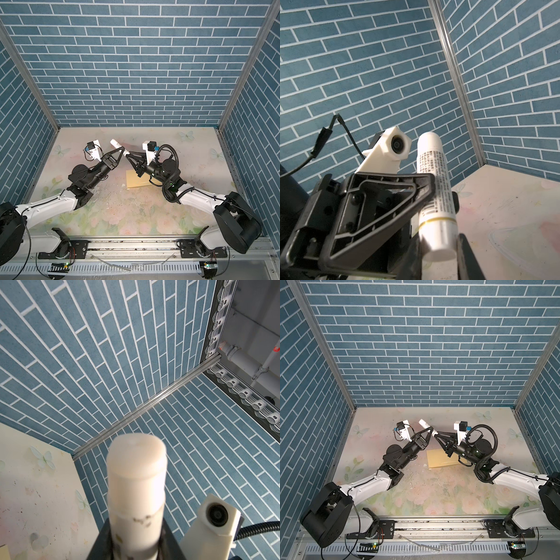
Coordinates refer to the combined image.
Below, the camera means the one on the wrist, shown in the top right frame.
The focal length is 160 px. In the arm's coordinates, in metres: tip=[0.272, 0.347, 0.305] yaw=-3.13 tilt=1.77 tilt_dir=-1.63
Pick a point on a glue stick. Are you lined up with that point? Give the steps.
Glue stick: pixel (440, 197)
Spot straight below the gripper: (435, 243)
Error right in the image ~ 0.009 m
Error up in the image ~ 0.018 m
Image right, in the arm's axes = (cos(yaw), sin(yaw)) = (cos(-3.13), sin(-3.13)) = (-1.000, -0.012)
Image up, in the arm's axes = (-sin(yaw), cos(yaw)) = (0.012, -1.000)
Move = error right * image right + error up * image up = 0.009 * (-1.000, -0.012) + 0.018 * (0.012, -1.000) = (-0.009, -0.018) m
Goal = tip + move = (0.272, 0.347) + (-0.009, -0.018) = (0.263, 0.329) m
Length of the move = sqrt((-0.009)**2 + (-0.018)**2) = 0.02012 m
Lined up (within 0.02 m)? 0.02012 >= 0.02, so no
